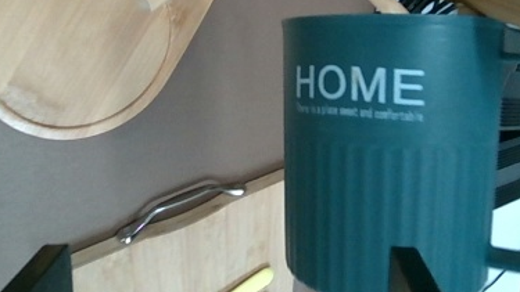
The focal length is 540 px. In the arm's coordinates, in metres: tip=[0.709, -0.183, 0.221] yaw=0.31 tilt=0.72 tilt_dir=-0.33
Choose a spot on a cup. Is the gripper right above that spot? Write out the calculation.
Cup: at (412, 154)
Where the gripper would land: (34, 43)
Offset right in the image ≈ 0.060 m
Offset up in the image ≈ 0.028 m, after correcting for the viewing angle (in raw pixels, the point is below the landing spot)
Image right, in the arm's axes = (cos(yaw), sin(yaw)) = (cos(0.31), sin(0.31)) = (0.952, 0.305)
Image up, in the arm's axes = (-sin(yaw), cos(yaw)) = (-0.305, 0.952)
Move = offset right × image right + offset up × image up = 0.060 × (0.952, 0.305) + 0.028 × (-0.305, 0.952) = (0.049, 0.045) m
Target = tip + move = (0.709, -0.183) + (0.049, 0.045) = (0.758, -0.138) m
Length of the move = √(0.049² + 0.045²) = 0.067 m
Lined up (within 0.02 m)? 0.067 ≥ 0.02, so no
